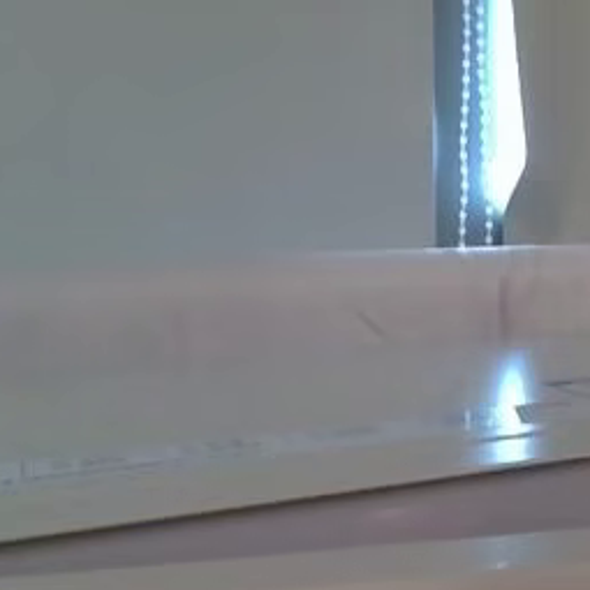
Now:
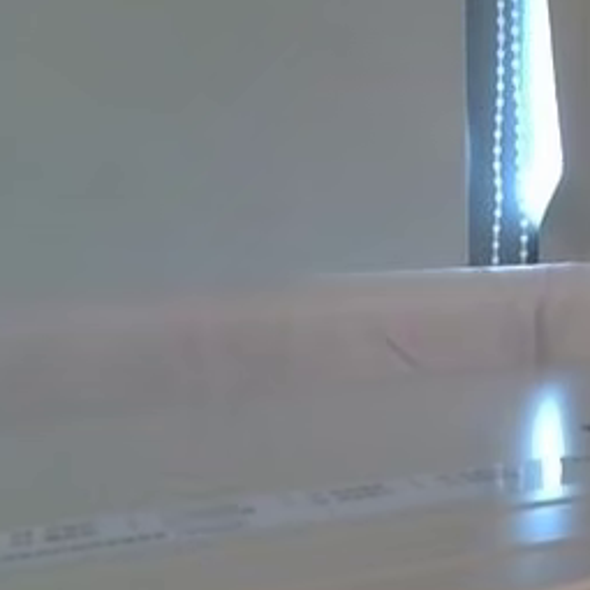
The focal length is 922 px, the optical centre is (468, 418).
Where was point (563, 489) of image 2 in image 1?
[524, 427]
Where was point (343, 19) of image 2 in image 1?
[315, 13]
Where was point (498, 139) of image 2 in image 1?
[464, 130]
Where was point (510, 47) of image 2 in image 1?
[475, 42]
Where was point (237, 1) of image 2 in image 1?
out of view
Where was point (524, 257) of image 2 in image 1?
[489, 242]
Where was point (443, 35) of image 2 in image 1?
[411, 30]
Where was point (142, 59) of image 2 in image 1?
[122, 49]
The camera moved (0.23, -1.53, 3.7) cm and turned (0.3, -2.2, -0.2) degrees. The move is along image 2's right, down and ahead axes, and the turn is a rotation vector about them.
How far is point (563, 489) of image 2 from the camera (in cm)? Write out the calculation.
Match in image 1: (524, 427)
Lens distortion: small
Corrected for the turn = (524, 427) rotated by (-0.3, 2.2, 0.2) degrees = (560, 432)
Parallax in y = 432 - 489 = -57 px
Pixels from centre = 432 - 418 = 14 px
Depth = (focal length * move down - pixels from centre * move ahead) / parallax = (922 * (-1.53) - 14 * 3.7) / (-57) = (-1410.66 - 51.8) / (-57) = -1462.46 / (-57) = 25.7 cm
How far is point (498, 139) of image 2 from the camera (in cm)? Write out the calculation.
Match in image 1: (464, 130)
Lens distortion: small
Corrected for the turn = (464, 130) rotated by (-0.3, 2.2, 0.2) degrees = (500, 135)
Parallax in y = 135 - 139 = -4 px, too small to triangulate
Estimated depth: about 76.5 cm
